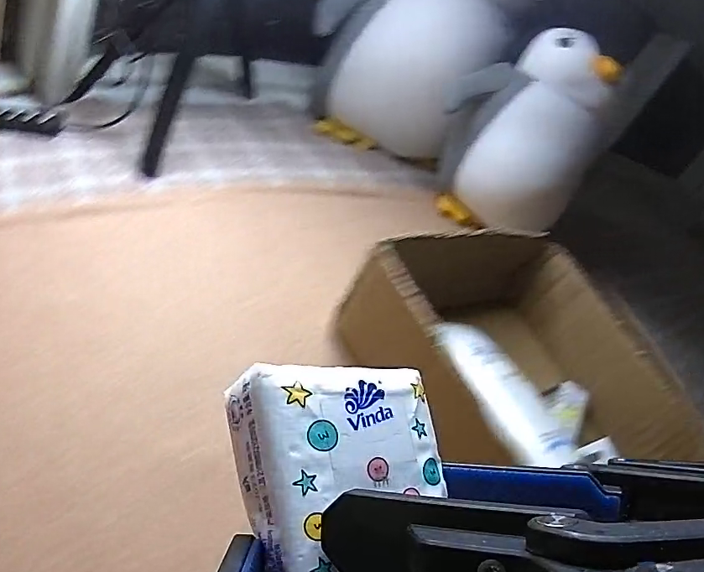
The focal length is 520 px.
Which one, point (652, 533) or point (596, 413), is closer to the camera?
point (652, 533)

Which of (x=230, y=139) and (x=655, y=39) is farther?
(x=655, y=39)

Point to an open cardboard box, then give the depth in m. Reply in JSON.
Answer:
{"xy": [525, 335], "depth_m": 0.361}

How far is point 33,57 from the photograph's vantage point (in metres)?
0.34

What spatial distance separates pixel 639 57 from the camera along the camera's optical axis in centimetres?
78.2

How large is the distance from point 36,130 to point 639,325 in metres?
0.59

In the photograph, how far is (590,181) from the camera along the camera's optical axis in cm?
80.7

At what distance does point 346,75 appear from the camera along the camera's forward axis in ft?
1.49

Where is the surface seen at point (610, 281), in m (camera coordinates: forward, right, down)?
(0.536, 0.290, -0.018)

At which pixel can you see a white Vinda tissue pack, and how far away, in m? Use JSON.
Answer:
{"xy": [328, 462], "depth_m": 0.112}

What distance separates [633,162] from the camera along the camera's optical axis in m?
1.15

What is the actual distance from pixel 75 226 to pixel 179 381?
124mm

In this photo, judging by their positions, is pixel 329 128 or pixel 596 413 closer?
pixel 596 413

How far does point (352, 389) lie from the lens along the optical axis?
0.12m

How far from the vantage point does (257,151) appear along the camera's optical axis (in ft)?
1.35

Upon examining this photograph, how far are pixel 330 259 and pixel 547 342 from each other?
16.8cm

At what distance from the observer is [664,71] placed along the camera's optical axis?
30.42 inches

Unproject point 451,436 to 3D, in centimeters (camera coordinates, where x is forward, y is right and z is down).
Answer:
(22.6, 4.6, 6.8)

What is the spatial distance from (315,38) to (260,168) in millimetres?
197
